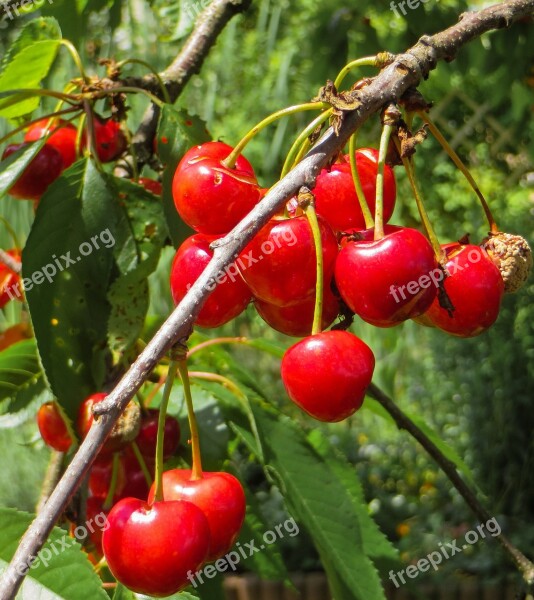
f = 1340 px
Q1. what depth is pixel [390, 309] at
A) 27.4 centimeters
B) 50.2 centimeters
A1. A)

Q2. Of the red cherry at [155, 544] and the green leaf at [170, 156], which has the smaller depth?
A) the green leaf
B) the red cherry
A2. B)

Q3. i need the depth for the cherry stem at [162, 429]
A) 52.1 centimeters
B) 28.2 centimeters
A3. B)

